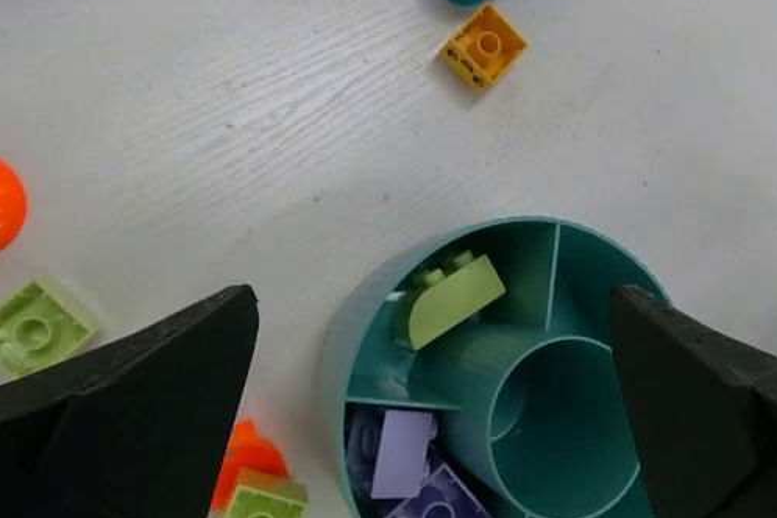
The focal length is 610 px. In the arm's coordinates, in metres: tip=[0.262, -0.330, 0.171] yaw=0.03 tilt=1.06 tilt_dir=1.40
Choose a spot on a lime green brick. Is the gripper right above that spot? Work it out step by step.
Lime green brick: at (39, 326)
Spot straight below the gripper: (334, 308)
Error right in the picture: about -0.118 m
Error up in the picture: about -0.007 m
Picture right, in the arm's axes = (cos(yaw), sin(yaw)) = (cos(0.03), sin(0.03)) = (1.000, 0.030)
Picture up, in the arm's axes = (-sin(yaw), cos(yaw)) = (-0.030, 1.000)
Move = error right * picture right + error up * picture up = -0.118 * (1.000, 0.030) + (-0.007) * (-0.030, 1.000) = (-0.118, -0.011) m
Target = tip + move = (0.262, -0.330) + (-0.118, -0.011) = (0.144, -0.341) m
Distance to move = sqrt((-0.118)^2 + (-0.011)^2) = 0.119 m
Lined up (within 0.02 m)? 0.119 >= 0.02, so no
